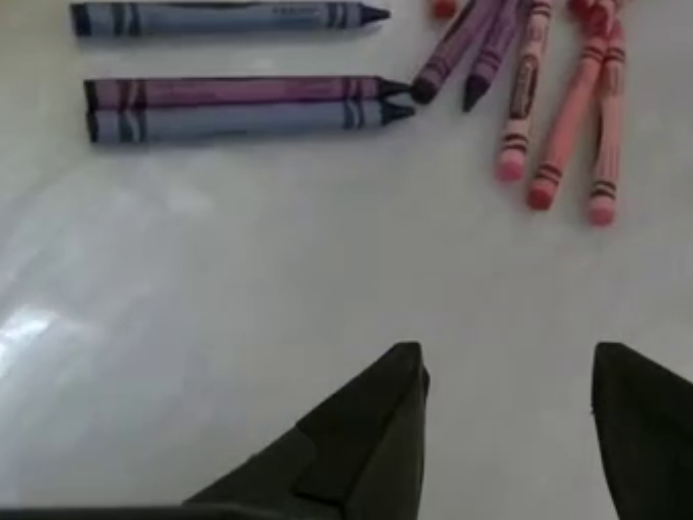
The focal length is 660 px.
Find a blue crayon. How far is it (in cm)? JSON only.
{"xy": [100, 19], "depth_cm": 17.5}
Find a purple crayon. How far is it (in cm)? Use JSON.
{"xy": [475, 17], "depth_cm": 23.6}
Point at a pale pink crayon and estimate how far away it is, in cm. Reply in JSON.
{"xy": [575, 102], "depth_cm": 24.3}
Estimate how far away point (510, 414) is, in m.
0.20
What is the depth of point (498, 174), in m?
0.23
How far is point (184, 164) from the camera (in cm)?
18.0
